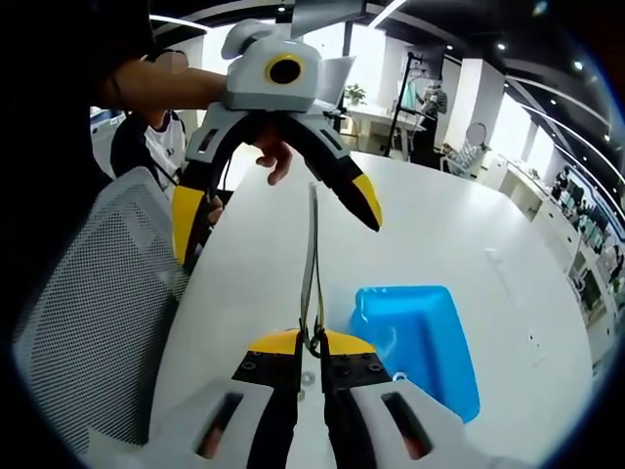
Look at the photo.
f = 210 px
1. Measure how far the spot at pixel [240, 316] and the spot at pixel [181, 362] are from each other. (Unit: inches)
3.7
2. Which is further into the scene, the spot at pixel [270, 199] or the spot at pixel [395, 95]?
spot at pixel [395, 95]
3. What's the depth of the spot at pixel [416, 241] in this frame? (Unit: inches)
13.8
4. In this picture, how far from the camera is the spot at pixel [181, 362]? (Unit: inches)
6.4
